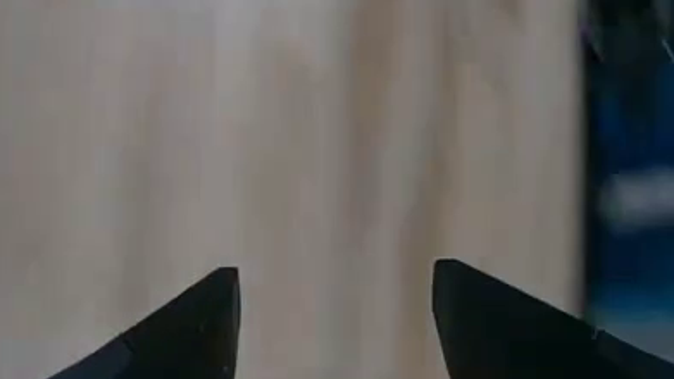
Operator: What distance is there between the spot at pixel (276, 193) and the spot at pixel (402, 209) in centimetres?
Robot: 7.2 cm
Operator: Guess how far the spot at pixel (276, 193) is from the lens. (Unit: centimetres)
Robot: 26.8 cm
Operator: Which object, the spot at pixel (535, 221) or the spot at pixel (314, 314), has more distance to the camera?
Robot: the spot at pixel (535, 221)
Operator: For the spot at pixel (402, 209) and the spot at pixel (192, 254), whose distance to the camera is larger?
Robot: the spot at pixel (402, 209)
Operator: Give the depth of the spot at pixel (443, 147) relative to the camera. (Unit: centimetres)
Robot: 31.7 cm
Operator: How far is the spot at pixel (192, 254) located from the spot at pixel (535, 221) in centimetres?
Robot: 20.8 cm
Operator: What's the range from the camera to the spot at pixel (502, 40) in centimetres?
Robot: 34.4 cm
